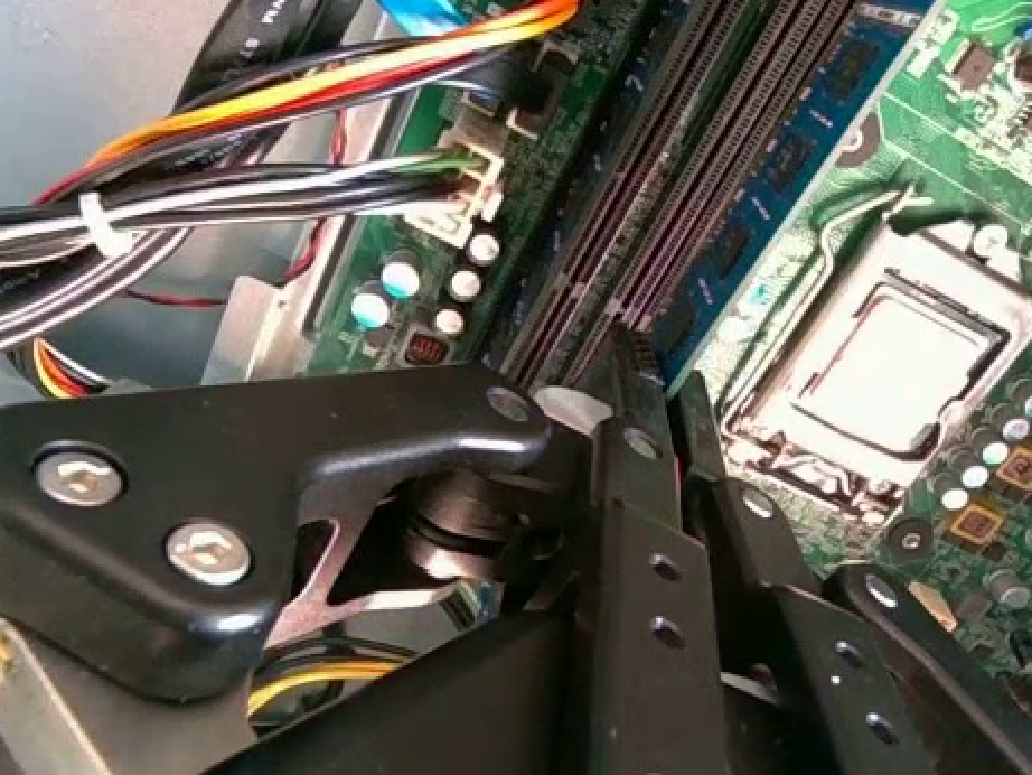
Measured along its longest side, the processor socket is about 70mm.
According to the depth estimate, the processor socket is 193mm from the camera.
